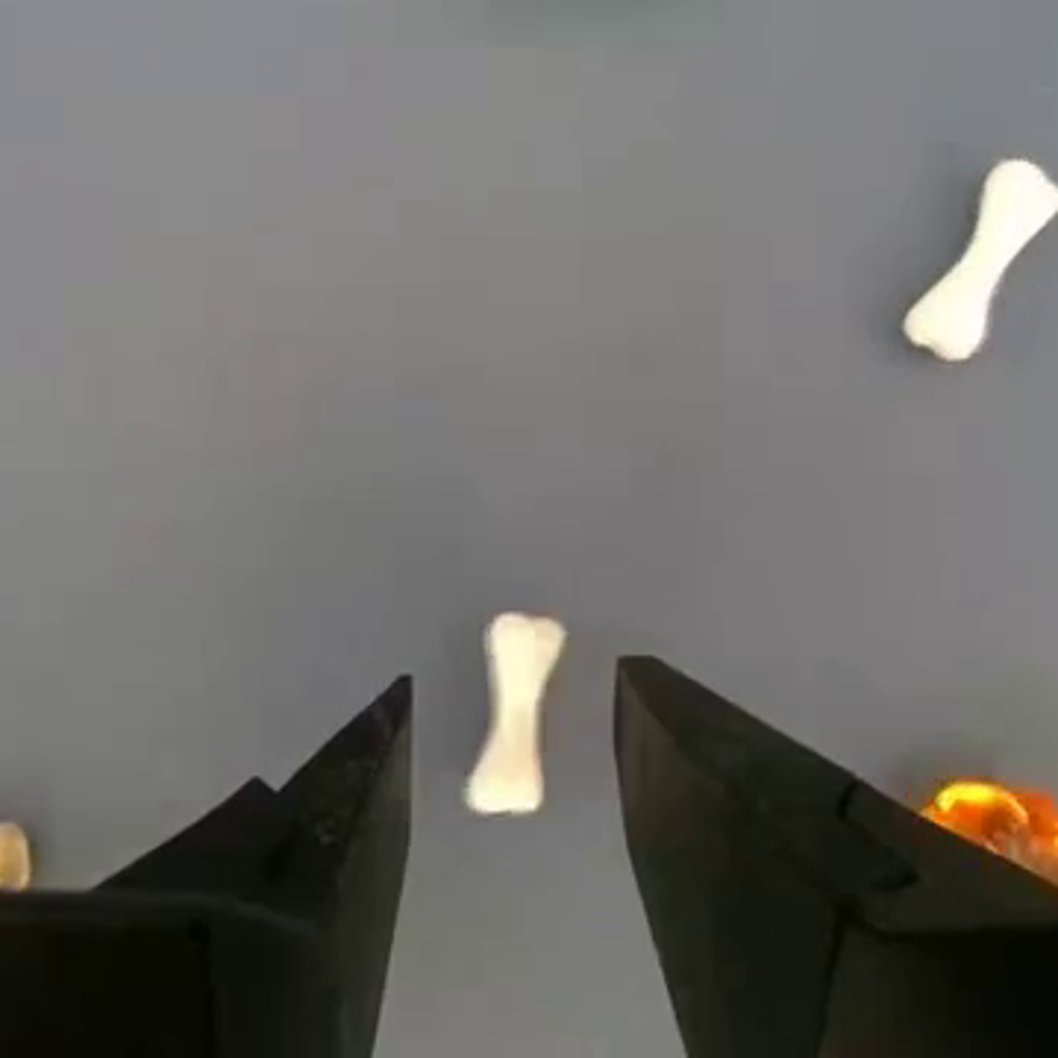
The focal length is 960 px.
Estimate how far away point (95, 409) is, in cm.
11.5
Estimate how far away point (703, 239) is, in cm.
11.7
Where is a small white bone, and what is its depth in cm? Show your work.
Pixel: (944, 324)
Edge pixels: (931, 350), (1037, 170)
Size in pixels = sqrt((1037 - 931)**2 + (350 - 170)**2) = 209 px
Real size ~ 2.5 cm
Depth = focal length * real size / size in pixels = 960 * 2.5 / 209 = 11.5 cm
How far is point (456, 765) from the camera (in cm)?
12.0
